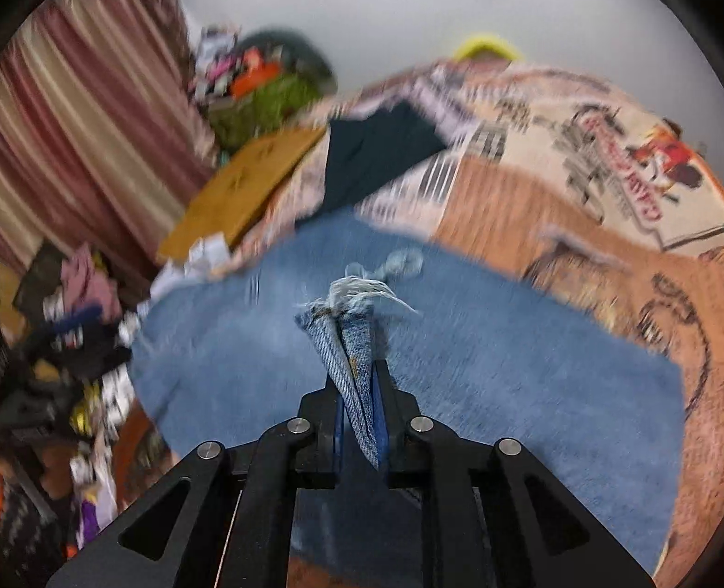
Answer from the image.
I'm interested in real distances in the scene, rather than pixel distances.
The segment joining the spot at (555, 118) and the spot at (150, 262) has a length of 1794 millimetres.
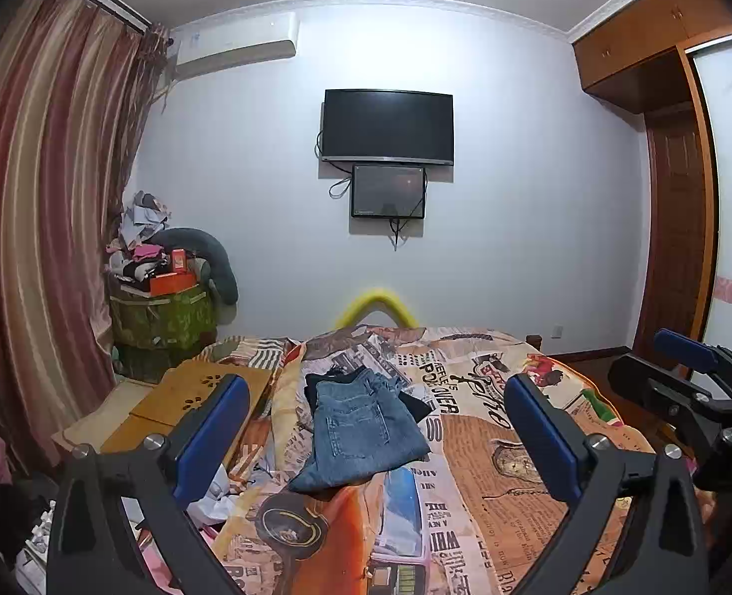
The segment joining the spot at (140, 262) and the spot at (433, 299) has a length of 1685 millimetres.
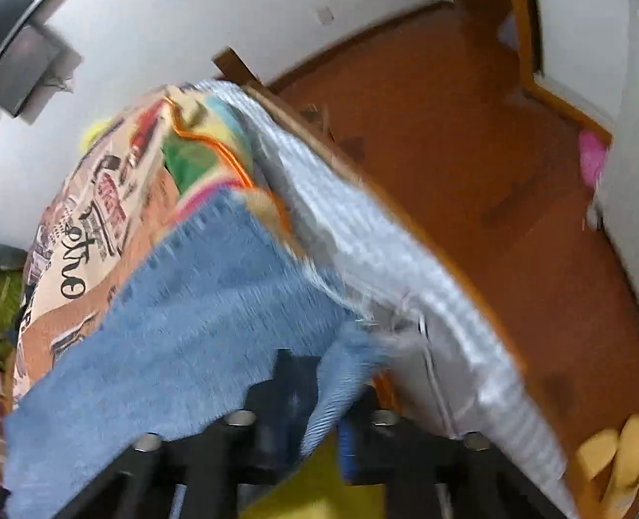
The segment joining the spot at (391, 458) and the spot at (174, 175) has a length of 323 millimetres.
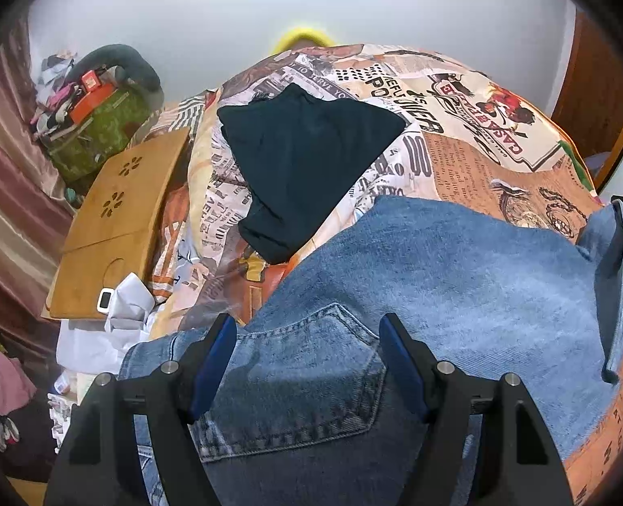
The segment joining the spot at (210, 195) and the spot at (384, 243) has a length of 280 millimetres.
